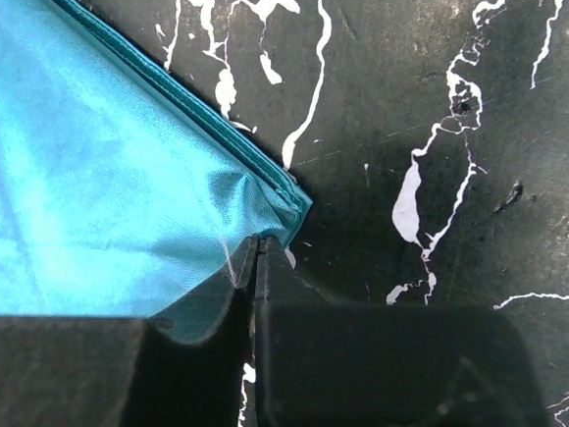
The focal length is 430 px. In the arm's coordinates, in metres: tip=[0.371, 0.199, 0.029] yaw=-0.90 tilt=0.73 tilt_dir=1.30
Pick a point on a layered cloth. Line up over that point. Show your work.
Layered cloth: at (59, 172)
Going straight down, the gripper lands at: (274, 233)
Gap right in the picture ≈ -0.113 m
Gap up in the picture ≈ 0.012 m
Picture right, in the arm's axes = (cos(yaw), sin(yaw)) = (cos(-0.90), sin(-0.90)) = (0.622, -0.783)
Picture up, in the arm's axes = (-sin(yaw), cos(yaw)) = (0.783, 0.622)
Move = gap right * picture right + gap up * picture up = -0.113 * (0.622, -0.783) + 0.012 * (0.783, 0.622) = (-0.061, 0.096) m
Target = tip + move = (0.371, 0.199) + (-0.061, 0.096) = (0.310, 0.295) m
Length of the move = sqrt((-0.061)^2 + 0.096^2) = 0.114 m
Lined up before moving (within 0.02 m)? 0.114 >= 0.02, so no
